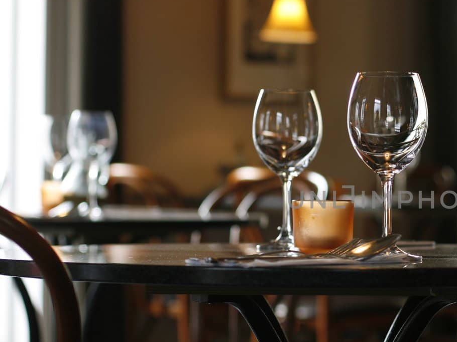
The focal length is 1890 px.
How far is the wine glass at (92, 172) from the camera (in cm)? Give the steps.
Edge pixels: (96, 111), (88, 217)
True size across the view ≈ 19.2 cm
Size in the image = sqrt((96 - 88)^2 + (217 - 111)^2) = 106 px
Distance = focal length * true size / size in the image = 1890 * 19.2 / 106 = 342.3 cm
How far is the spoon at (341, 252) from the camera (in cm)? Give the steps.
Edge pixels: (204, 263), (400, 239)
True size across the view ≈ 20.5 cm
Size in the image = sqrt((400 - 204)^2 + (263 - 239)^2) = 197 px
Distance = focal length * true size / size in the image = 1890 * 20.5 / 197 = 196.7 cm
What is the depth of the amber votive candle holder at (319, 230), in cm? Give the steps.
Edge pixels: (292, 226), (353, 226)
True size across the view ≈ 6.6 cm
Size in the image = 353 - 292 = 61 px
Distance = focal length * true size / size in the image = 1890 * 6.6 / 61 = 204.5 cm
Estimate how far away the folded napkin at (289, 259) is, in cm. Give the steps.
Edge pixels: (184, 260), (419, 256)
True size across the view ≈ 23.0 cm
Size in the image = sqrt((419 - 184)^2 + (260 - 256)^2) = 235 px
Distance = focal length * true size / size in the image = 1890 * 23.0 / 235 = 185.0 cm
